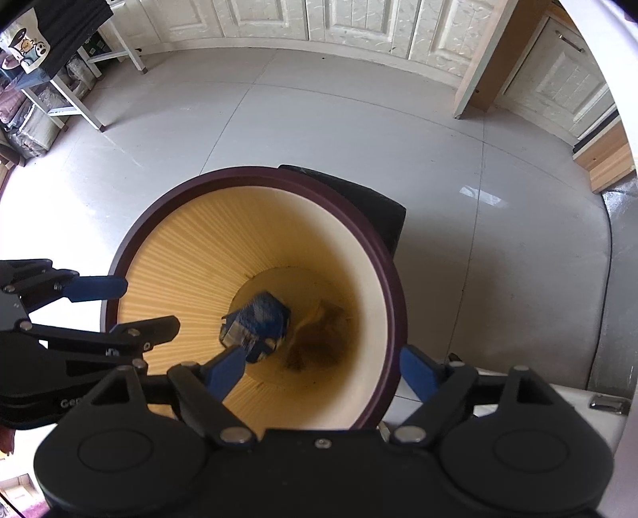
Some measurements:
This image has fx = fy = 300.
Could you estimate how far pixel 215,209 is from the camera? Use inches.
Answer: It's roughly 9.8 inches from the lens.
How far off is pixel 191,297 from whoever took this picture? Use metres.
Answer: That's 0.330 metres.
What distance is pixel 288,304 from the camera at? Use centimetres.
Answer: Roughly 41.9 centimetres.
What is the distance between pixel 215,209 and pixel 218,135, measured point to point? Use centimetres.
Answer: roughly 70.5 centimetres
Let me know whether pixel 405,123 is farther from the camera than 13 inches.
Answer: yes
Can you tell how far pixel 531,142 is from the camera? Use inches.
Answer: 30.1 inches.
